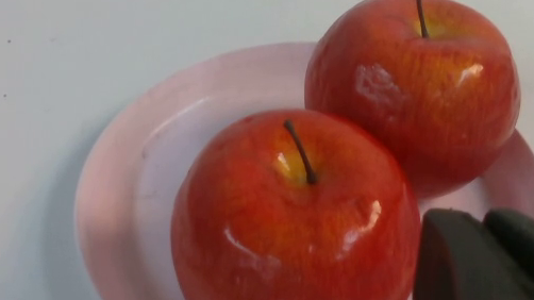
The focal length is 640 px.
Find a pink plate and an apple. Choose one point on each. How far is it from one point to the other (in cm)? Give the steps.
Pink plate: at (142, 155), depth ~ 30.7 cm
Apple: at (416, 69), depth ~ 22.3 cm
Offset in the image plane ~ 11.1 cm
Depth offset = 30.7 - 22.3 = 8.4 cm
Straight-line distance = sqrt(offset in the image plane**2 + depth offset**2) = sqrt(11.1**2 + 8.4**2) = 13.9 cm
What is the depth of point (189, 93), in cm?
32.8
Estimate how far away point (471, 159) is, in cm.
23.0
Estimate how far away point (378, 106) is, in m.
0.228
